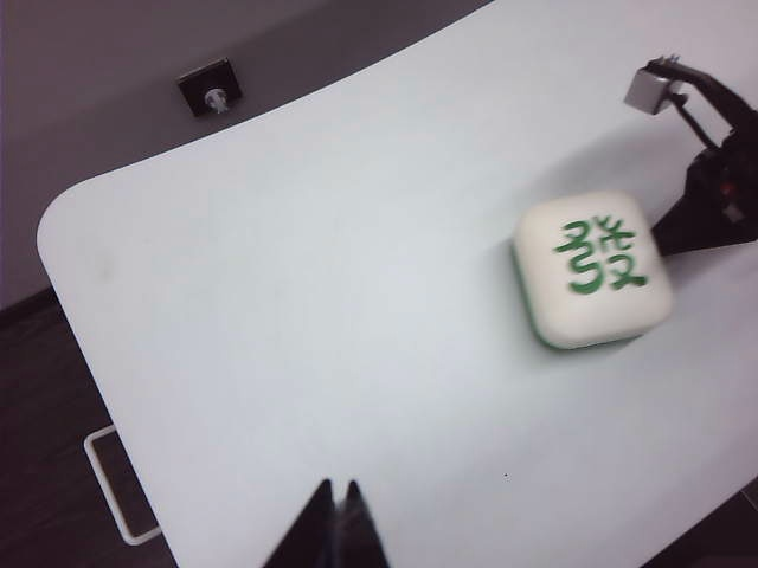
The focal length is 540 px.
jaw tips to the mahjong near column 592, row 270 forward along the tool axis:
25.3 cm.
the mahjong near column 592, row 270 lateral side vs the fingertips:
Right.
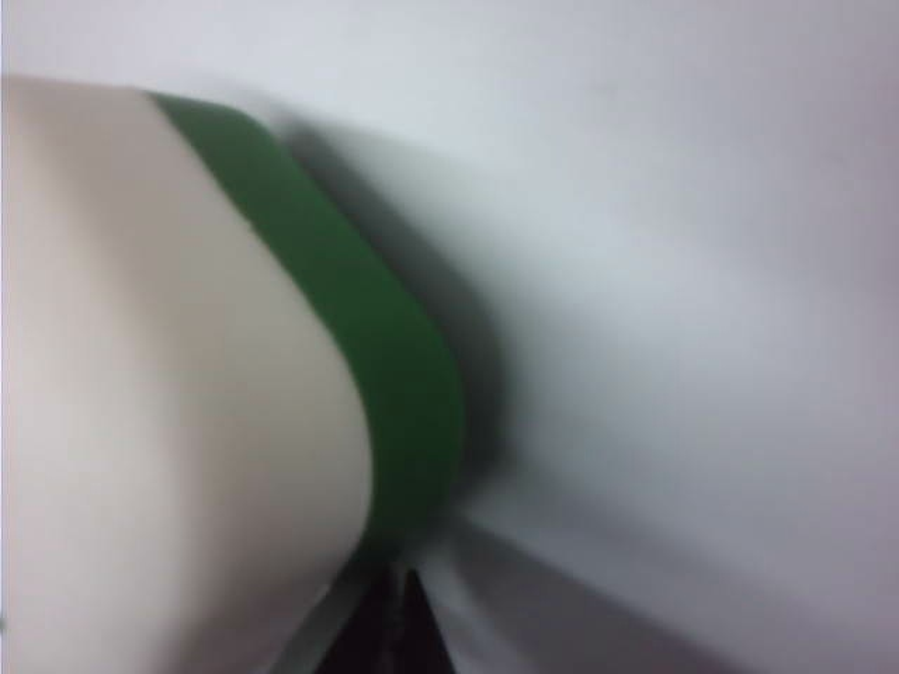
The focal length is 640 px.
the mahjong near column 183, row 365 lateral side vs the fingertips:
Left.
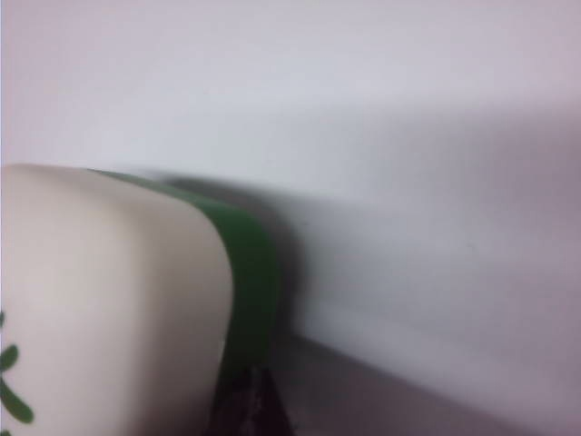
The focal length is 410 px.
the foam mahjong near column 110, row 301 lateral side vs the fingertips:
Left.
